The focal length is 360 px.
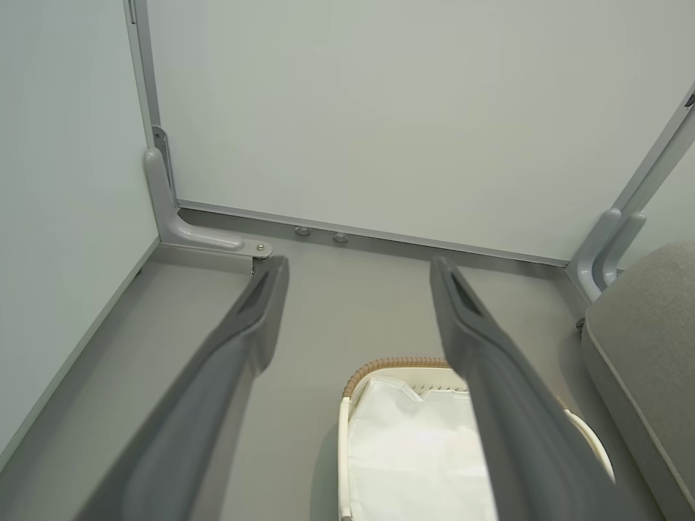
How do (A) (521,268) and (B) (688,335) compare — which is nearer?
(B) (688,335)

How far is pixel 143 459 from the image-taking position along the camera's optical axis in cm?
5.6

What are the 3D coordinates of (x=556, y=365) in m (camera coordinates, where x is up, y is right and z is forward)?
(-0.213, 0.424, 0.689)

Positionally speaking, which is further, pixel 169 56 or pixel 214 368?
pixel 169 56

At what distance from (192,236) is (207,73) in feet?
0.98

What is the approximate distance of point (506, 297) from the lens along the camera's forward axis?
2.741 feet

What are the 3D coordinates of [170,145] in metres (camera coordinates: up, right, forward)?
(0.235, -0.360, 0.715)

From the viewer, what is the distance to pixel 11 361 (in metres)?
0.35

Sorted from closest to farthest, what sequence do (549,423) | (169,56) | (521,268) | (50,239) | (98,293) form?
1. (549,423)
2. (50,239)
3. (98,293)
4. (169,56)
5. (521,268)

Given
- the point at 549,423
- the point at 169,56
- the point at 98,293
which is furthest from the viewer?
the point at 169,56

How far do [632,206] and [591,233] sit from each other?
97 millimetres

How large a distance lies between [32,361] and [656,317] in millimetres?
829

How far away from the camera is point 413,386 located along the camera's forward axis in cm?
49.0

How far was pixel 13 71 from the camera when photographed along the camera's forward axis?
31.1 cm

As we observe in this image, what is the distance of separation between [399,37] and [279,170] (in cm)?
32.8

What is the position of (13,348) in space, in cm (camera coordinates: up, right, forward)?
(-9.3, -35.4, 35.2)

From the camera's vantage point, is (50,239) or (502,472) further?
(50,239)

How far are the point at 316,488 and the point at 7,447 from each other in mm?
363

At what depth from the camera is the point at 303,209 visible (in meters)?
0.79

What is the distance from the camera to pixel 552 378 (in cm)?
66.0

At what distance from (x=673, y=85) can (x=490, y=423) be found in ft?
2.80

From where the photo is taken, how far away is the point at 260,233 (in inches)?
34.34

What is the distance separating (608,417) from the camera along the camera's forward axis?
1.969ft
